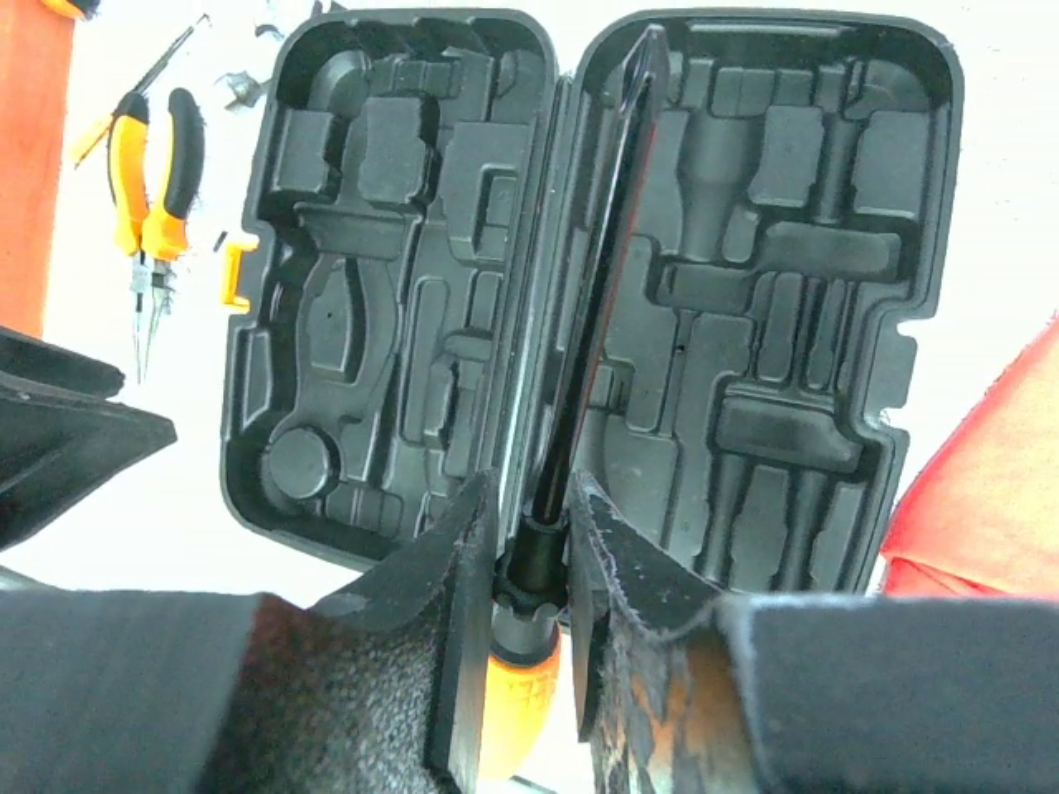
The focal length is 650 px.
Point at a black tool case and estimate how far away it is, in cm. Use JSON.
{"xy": [421, 215], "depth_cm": 30.6}
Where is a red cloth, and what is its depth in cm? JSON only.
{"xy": [977, 525], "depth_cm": 23.8}
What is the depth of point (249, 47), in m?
0.351
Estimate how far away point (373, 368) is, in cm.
32.0
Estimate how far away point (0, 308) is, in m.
0.374
